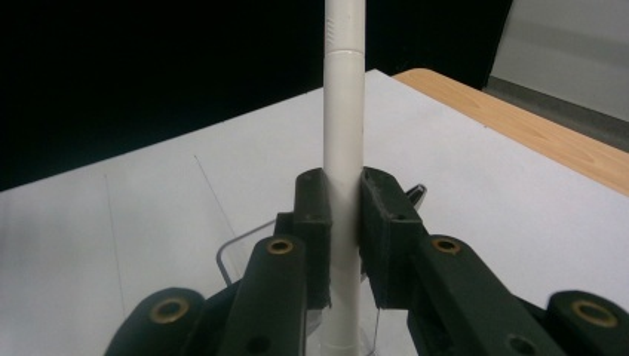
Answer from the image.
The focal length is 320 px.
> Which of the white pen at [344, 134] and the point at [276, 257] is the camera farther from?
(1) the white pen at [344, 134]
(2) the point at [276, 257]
(1) the white pen at [344, 134]
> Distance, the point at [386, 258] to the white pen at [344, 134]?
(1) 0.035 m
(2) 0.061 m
(1) 0.035 m
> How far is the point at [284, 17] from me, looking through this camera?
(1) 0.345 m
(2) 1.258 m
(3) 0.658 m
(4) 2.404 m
(3) 0.658 m
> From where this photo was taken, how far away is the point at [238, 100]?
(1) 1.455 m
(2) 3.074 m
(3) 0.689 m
(3) 0.689 m
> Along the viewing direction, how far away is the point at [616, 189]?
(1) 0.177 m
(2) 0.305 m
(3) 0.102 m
(2) 0.305 m
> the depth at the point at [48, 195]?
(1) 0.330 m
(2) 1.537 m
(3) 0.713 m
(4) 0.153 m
(1) 0.330 m
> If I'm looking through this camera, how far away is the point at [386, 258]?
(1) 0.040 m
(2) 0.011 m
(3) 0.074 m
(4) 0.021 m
(3) 0.074 m
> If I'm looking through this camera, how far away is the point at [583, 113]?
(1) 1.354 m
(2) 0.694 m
(1) 1.354 m
